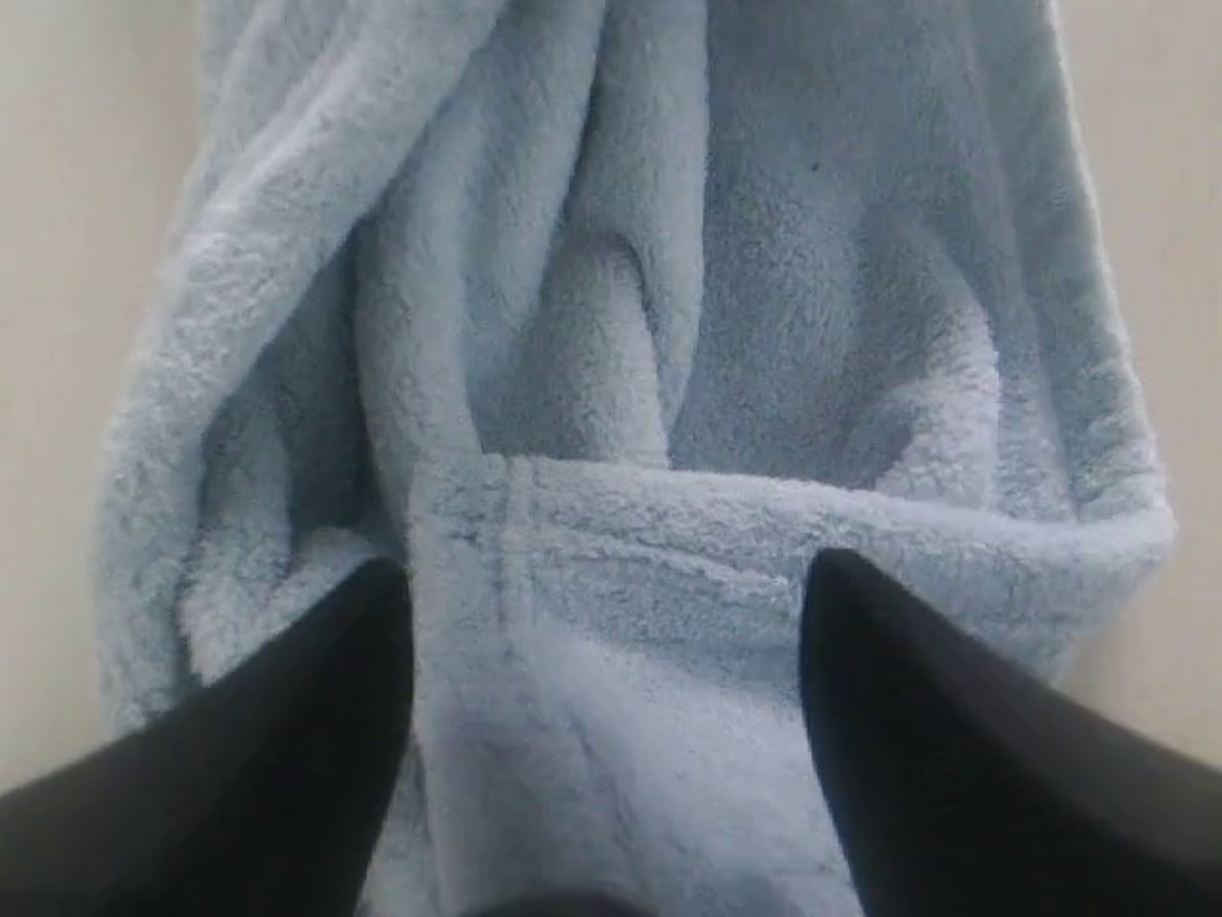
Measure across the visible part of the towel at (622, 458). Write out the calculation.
True size ≈ 20.2 cm
Opposite edges: (107, 458), (1156, 458)
Size in the image = 1156 - 107 = 1049 px
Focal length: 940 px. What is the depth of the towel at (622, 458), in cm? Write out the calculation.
Distance from the camera = focal length · true size / size in the image = 940 · 20.2 / 1049 = 18.1 cm
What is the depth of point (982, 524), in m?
0.175
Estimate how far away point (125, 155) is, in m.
0.242
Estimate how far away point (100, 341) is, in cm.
22.4
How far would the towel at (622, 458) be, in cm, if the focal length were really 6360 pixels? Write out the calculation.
Distance from the camera = focal length · true size / size in the image = 6360 · 20.2 / 1049 = 122.5 cm
